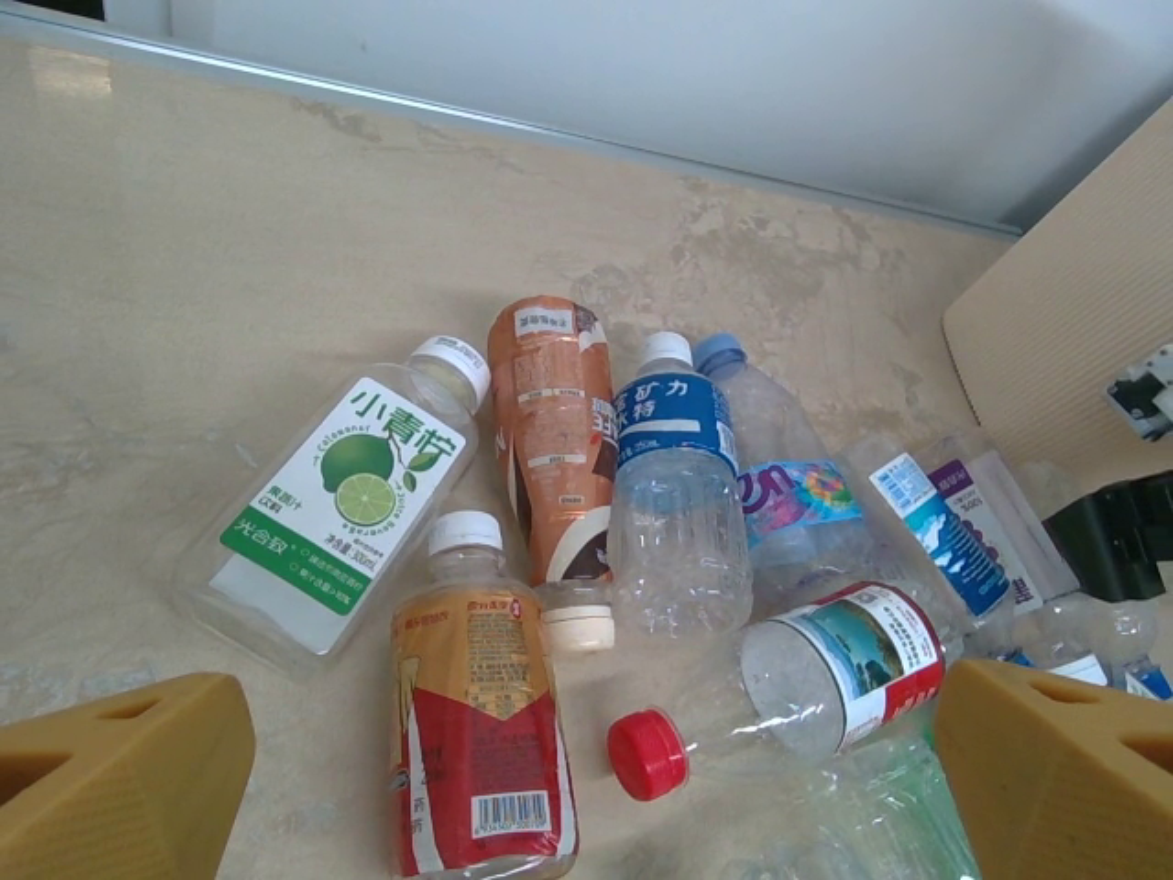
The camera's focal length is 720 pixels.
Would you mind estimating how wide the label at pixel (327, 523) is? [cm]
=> 5.3 cm
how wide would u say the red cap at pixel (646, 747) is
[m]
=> 0.030 m
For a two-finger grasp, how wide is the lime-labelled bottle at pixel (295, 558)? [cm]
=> 6.1 cm
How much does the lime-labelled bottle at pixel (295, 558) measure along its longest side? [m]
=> 0.156 m
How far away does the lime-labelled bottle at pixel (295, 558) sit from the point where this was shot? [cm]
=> 25.2 cm
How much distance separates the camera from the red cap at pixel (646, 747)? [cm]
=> 27.5 cm
